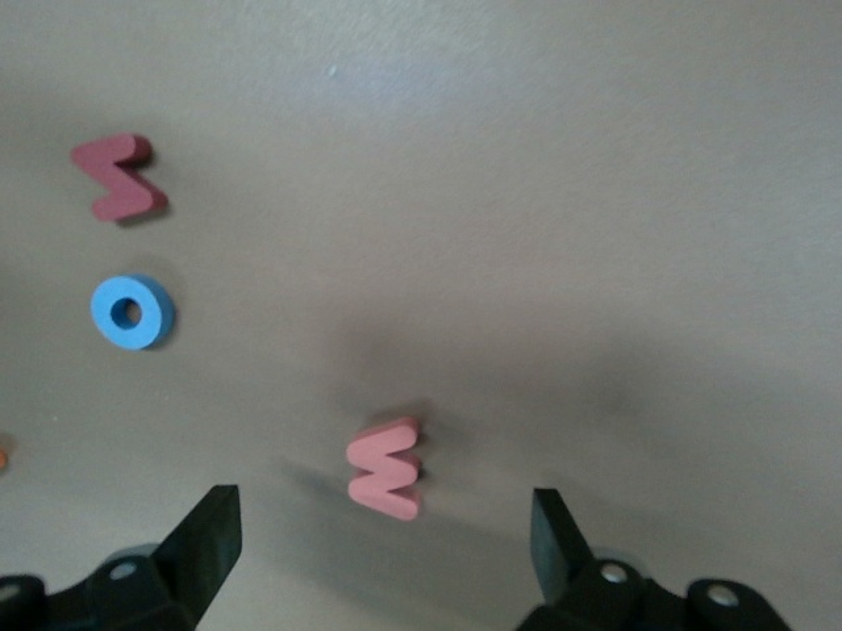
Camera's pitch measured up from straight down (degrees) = 14°
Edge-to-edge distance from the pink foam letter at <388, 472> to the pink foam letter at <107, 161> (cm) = 9.8 cm
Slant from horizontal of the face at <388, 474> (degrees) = 2°
